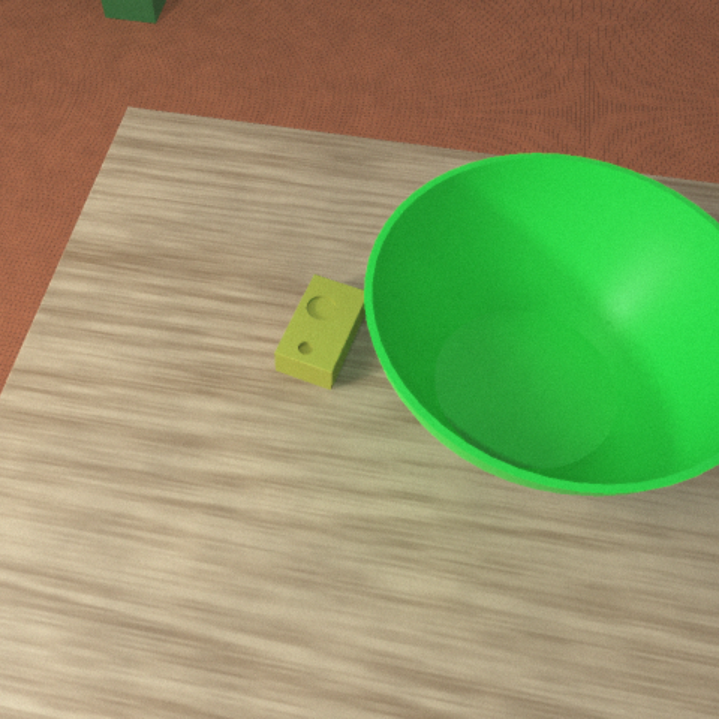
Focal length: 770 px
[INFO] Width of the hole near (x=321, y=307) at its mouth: 0.019 m
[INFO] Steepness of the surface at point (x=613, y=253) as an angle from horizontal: 62°
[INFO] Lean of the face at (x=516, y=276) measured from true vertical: 32°
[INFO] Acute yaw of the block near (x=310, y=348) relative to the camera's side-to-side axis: 70°
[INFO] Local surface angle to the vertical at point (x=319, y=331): 90°
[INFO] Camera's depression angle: 59°
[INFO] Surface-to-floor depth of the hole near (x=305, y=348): 0.004 m
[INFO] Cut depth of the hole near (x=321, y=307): 0.003 m
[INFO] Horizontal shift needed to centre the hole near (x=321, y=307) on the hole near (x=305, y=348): 0.032 m
